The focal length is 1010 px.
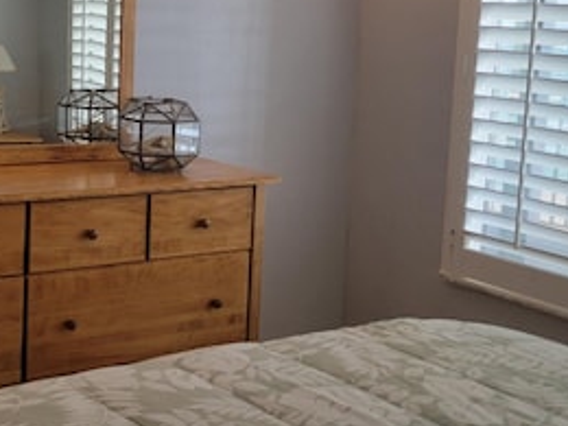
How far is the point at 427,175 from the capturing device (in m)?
3.69

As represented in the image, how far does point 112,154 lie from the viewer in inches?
127

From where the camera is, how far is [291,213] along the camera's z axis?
384 cm

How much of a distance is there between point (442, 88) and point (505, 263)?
25.3 inches

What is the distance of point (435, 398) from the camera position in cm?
179

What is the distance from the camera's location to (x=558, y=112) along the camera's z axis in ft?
10.4

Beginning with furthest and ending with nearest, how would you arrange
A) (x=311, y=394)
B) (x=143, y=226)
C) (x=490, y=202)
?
(x=490, y=202) → (x=143, y=226) → (x=311, y=394)

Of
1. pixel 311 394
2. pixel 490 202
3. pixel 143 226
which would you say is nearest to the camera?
pixel 311 394

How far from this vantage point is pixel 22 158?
3.01 metres

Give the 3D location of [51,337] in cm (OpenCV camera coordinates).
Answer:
(-62, 33, 268)

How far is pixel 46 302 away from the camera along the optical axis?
2.66 m

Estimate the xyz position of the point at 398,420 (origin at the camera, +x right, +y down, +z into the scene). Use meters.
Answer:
(0.18, 0.33, 1.69)

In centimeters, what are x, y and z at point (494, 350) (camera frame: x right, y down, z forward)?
(41, 27, 208)

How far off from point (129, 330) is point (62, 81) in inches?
32.3

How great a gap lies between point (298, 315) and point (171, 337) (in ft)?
3.47

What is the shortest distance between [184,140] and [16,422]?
1.63 meters

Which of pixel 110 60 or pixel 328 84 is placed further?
pixel 328 84

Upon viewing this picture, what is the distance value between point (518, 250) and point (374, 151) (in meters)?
0.75

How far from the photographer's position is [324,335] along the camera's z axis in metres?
2.13

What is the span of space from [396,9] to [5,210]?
1.81 meters

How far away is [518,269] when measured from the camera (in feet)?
11.1

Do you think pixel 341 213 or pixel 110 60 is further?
pixel 341 213

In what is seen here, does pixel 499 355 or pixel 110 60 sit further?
pixel 110 60
